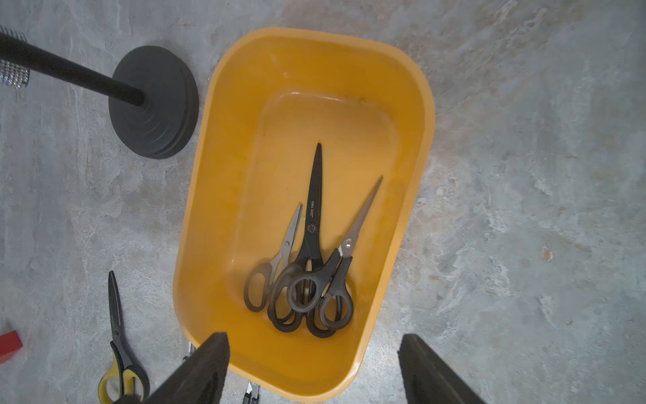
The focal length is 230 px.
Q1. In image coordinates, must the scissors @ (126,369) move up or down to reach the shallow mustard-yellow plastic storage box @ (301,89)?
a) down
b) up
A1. b) up

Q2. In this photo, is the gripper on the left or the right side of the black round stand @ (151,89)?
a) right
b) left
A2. a) right

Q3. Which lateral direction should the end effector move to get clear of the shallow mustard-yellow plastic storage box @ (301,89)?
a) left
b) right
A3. b) right

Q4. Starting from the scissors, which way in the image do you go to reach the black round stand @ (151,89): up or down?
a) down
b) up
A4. b) up

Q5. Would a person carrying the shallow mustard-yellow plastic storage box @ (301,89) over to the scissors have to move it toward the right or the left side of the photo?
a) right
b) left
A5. b) left

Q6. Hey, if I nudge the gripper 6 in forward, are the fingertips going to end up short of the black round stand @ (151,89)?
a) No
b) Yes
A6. b) Yes

